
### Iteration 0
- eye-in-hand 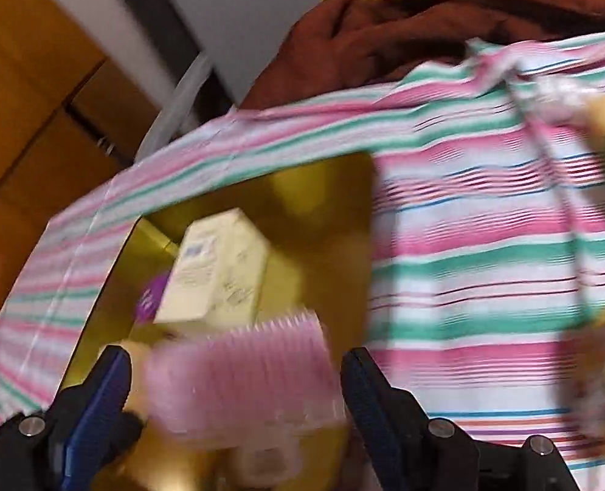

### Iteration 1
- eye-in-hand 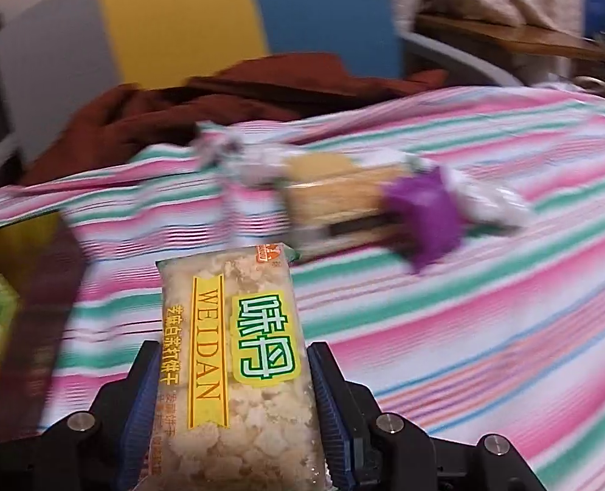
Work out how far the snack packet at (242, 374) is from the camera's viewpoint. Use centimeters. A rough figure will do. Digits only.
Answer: 10
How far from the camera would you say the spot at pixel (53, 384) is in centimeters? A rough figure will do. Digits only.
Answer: 19
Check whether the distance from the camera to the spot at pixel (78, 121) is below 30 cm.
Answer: no
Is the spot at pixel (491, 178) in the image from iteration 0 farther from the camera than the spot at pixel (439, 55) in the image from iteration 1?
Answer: no
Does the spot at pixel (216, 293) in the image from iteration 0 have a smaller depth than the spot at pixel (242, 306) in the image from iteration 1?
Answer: no
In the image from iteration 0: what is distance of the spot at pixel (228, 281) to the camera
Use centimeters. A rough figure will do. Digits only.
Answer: 27
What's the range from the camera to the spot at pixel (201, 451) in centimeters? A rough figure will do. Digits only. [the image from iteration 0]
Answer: 24
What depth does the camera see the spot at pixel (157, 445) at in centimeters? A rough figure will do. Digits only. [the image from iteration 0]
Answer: 26
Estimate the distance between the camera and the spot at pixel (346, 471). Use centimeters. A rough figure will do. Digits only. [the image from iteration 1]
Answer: 7
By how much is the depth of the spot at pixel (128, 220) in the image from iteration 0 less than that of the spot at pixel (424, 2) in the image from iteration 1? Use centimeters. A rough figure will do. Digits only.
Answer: 52
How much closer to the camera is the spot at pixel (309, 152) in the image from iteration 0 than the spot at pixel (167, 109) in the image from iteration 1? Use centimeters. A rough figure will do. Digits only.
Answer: 13
